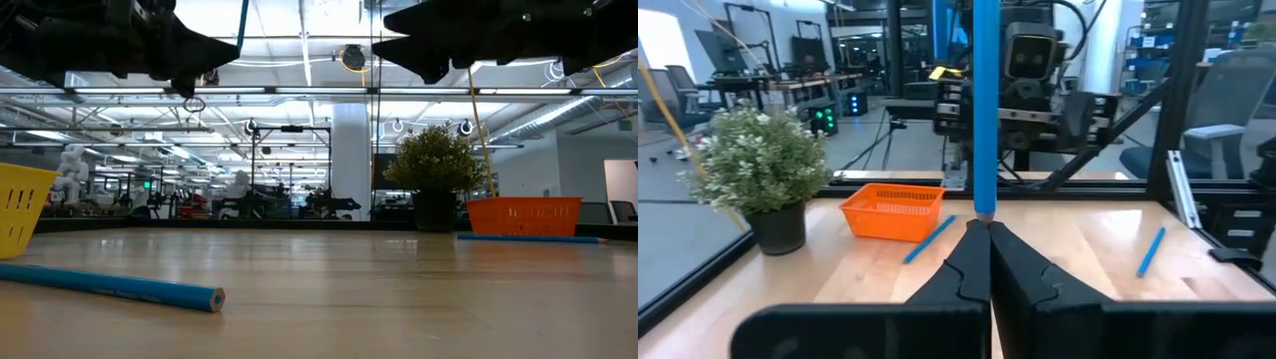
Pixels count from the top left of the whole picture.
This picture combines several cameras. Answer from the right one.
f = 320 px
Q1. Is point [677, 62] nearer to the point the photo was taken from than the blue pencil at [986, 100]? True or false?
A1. False

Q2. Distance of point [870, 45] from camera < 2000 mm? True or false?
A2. False

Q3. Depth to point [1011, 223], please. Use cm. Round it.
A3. About 58 cm.

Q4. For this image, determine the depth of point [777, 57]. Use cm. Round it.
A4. 433 cm, roughly.

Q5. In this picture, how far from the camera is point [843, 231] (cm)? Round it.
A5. 56 cm.

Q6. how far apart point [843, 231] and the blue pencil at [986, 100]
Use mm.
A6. About 515 mm.

